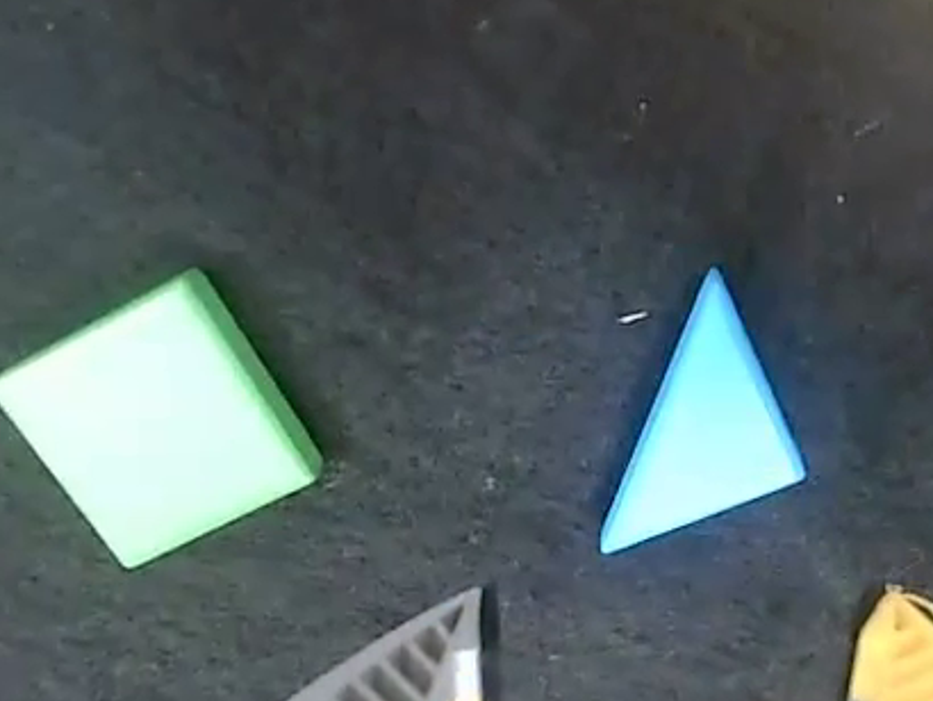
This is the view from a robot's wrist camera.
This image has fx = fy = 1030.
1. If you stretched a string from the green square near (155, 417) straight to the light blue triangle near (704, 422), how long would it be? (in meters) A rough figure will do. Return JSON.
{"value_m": 0.08}
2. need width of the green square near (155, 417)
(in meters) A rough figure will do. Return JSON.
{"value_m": 0.04}
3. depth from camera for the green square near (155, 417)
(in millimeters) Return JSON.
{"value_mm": 157}
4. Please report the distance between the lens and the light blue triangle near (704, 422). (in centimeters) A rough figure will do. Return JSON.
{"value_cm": 16}
